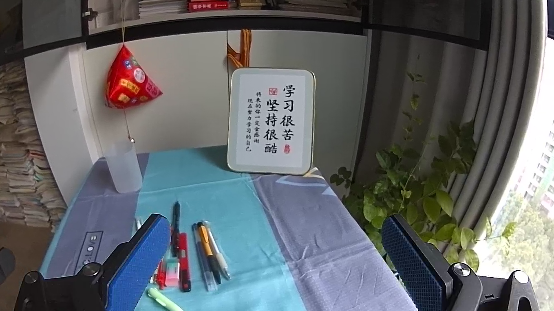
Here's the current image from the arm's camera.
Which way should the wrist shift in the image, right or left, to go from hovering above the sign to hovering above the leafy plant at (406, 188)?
Right
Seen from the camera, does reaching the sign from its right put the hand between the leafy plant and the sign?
Yes
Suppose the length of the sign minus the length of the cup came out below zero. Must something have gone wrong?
Yes
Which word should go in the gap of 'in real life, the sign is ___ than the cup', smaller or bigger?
Bigger
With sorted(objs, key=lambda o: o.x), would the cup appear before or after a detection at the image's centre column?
Before
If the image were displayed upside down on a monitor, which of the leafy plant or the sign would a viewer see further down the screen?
The sign
